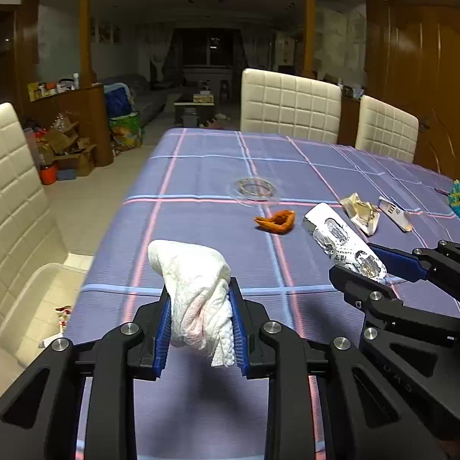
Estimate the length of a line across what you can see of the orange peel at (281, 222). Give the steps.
Physical size ≈ 5.0 cm
Endpoints: (258, 228), (295, 219)
Size in pixels = √((295 - 258)² + (228 - 219)²) = 38 px
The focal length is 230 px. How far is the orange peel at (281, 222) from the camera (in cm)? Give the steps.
Depth = focal length · physical size / size in pixels = 230 · 5.0 / 38 = 30.3 cm
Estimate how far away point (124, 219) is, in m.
0.309
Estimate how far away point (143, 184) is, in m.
0.383
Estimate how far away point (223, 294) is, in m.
0.099
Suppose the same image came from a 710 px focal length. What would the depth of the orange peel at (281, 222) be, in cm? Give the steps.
Depth = focal length · physical size / size in pixels = 710 · 5.0 / 38 = 93.4 cm
